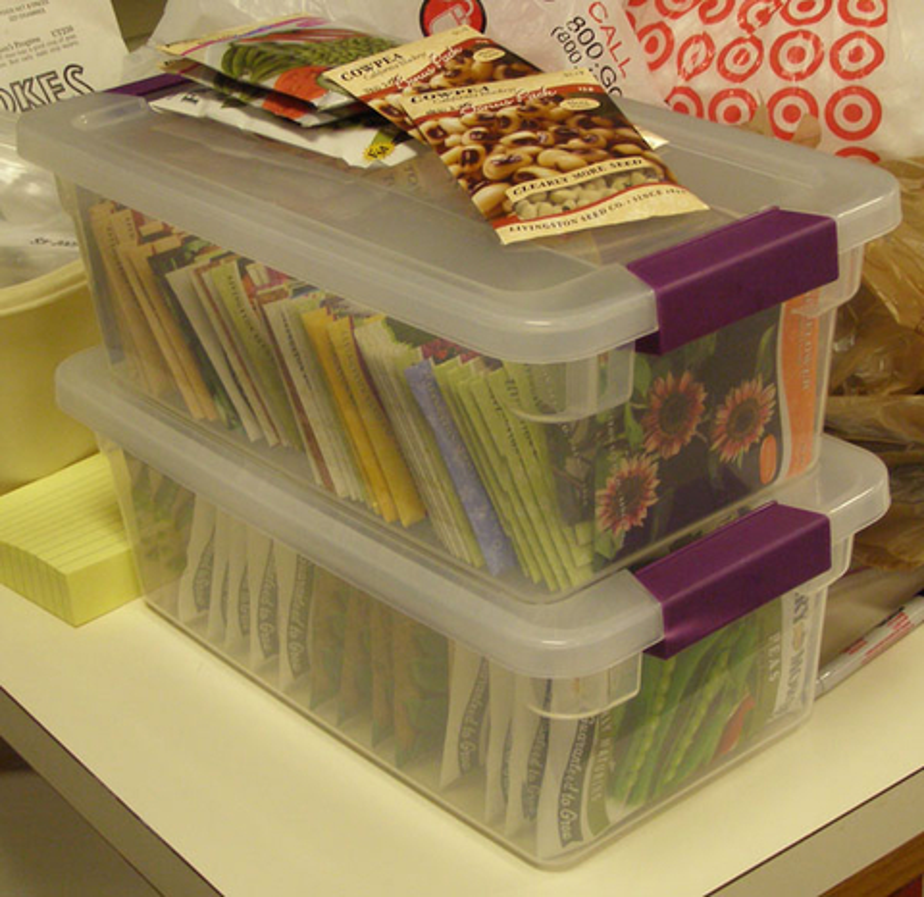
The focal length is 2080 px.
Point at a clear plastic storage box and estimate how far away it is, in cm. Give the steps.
Pixel: (474, 326)
Opposite edges: (89, 264), (821, 387)
Size in the image = √((821 - 89)² + (387 - 264)²) = 742 px
Physical size ≈ 28.3 cm
Depth = focal length · physical size / size in the image = 2080 · 28.3 / 742 = 79.3 cm
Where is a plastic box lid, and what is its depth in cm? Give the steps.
Pixel: (457, 247)
Opposite edges: (25, 154), (896, 224)
Size in the image = √((896 - 25)² + (224 - 154)²) = 874 px
Physical size ≈ 33.3 cm
Depth = focal length · physical size / size in the image = 2080 · 33.3 / 874 = 79.2 cm
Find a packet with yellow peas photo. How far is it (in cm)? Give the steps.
Pixel: (547, 154)
Opposite edges: (405, 108), (705, 205)
Size in the image = √((705 - 405)² + (205 - 108)²) = 315 px
Physical size ≈ 12.1 cm
Depth = focal length · physical size / size in the image = 2080 · 12.1 / 315 = 79.9 cm
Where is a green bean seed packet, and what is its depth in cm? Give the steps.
Pixel: (680, 724)
Opposite edges: (538, 826), (819, 615)
Size in the image = √((819 - 538)² + (826 - 615)²) = 351 px
Physical size ≈ 14.0 cm
Depth = focal length · physical size / size in the image = 2080 · 14.0 / 351 = 83.0 cm
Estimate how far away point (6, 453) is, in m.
1.018
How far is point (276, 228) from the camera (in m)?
0.811
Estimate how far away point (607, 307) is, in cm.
72.8
